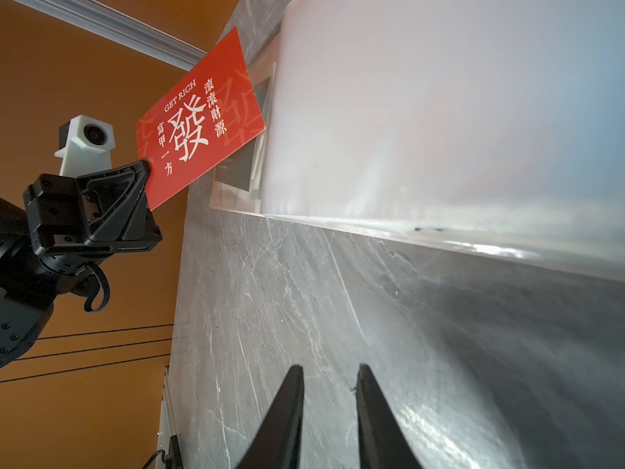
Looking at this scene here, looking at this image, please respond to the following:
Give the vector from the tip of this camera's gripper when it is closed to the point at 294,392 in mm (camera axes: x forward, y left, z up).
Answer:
(-16, 12, 5)

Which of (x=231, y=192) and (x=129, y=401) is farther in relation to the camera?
(x=129, y=401)

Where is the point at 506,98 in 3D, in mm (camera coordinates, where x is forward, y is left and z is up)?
(75, -59, 38)

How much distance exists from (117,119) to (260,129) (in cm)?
57.4

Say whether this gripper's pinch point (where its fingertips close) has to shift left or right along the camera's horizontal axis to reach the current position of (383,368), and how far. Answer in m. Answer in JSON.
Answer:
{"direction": "right", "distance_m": 0.027}

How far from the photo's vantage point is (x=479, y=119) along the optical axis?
0.081 metres

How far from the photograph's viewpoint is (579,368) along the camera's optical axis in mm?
68

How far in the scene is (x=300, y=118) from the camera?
168 millimetres

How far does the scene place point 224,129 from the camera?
21.9 centimetres

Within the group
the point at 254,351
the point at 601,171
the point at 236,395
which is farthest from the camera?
the point at 236,395

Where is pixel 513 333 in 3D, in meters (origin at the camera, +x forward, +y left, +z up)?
(0.082, -0.065, -0.030)

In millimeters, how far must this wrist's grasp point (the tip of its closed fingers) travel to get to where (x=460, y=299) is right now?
56

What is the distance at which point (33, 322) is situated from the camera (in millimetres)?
292

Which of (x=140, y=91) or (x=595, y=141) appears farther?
(x=140, y=91)

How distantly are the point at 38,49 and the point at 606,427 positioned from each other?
2.762ft

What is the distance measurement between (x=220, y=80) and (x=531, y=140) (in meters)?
0.229

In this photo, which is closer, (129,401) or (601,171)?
(601,171)

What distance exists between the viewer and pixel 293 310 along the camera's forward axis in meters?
0.198

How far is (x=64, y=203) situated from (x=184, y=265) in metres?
0.351

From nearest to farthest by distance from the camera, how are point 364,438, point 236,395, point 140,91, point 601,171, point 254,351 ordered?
point 601,171 → point 364,438 → point 254,351 → point 236,395 → point 140,91

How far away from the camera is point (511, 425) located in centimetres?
8.0

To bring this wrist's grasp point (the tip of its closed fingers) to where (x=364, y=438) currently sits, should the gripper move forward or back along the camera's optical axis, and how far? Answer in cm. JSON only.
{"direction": "back", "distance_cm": 1.8}

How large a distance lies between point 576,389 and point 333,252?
0.380 ft

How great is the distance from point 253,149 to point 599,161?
0.216 metres

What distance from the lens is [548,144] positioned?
6.6cm

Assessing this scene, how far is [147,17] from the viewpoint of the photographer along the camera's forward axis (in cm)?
55.4

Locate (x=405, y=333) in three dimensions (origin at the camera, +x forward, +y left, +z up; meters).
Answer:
(0.115, -0.042, -0.041)
